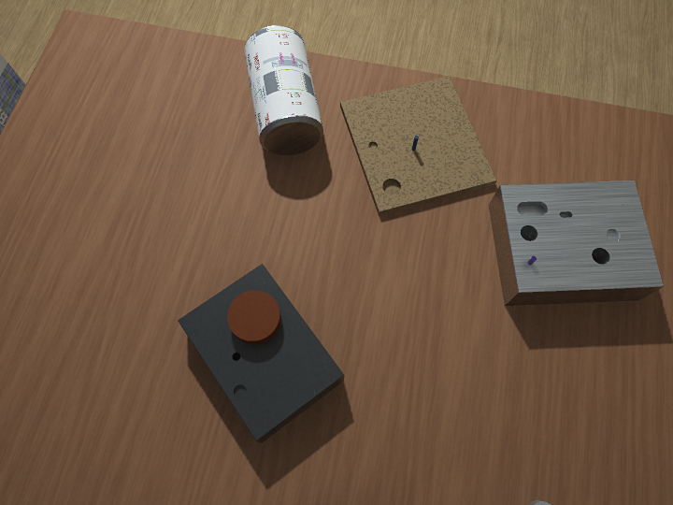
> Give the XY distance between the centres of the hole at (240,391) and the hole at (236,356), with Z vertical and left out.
3.0 cm
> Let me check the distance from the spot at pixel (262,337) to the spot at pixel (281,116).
21.3 cm
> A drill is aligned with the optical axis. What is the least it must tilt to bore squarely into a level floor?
21 degrees
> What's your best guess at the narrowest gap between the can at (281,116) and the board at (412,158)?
3.2 cm
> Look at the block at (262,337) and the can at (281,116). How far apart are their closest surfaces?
12.9 cm
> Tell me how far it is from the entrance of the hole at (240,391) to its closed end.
0.3 cm
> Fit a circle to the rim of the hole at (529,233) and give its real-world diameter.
1.6 cm
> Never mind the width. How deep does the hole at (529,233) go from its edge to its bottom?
1.9 cm
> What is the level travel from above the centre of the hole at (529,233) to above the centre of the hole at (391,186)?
13.9 cm
